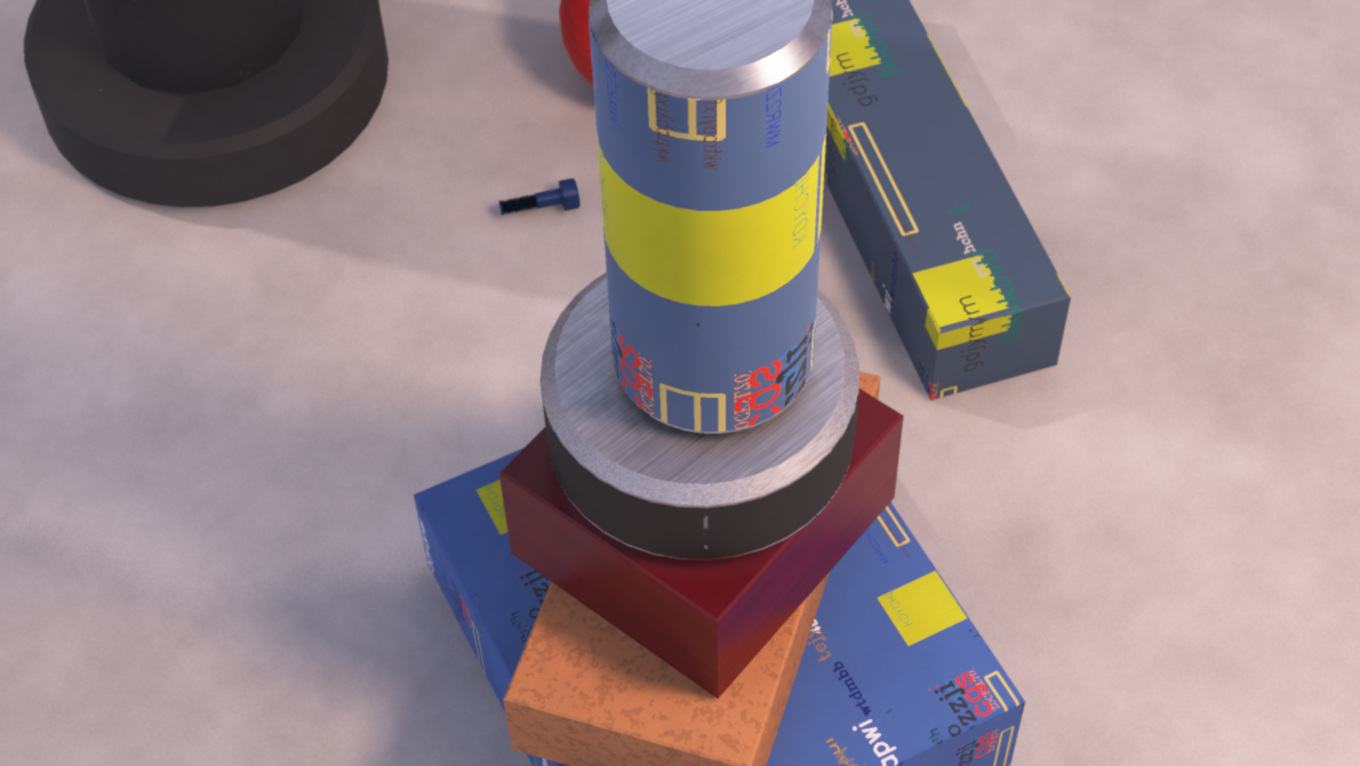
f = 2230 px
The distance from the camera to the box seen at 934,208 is 0.770 m.
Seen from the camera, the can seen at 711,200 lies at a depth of 0.498 m.
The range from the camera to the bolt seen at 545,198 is 0.817 m.
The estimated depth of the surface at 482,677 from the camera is 0.712 m.
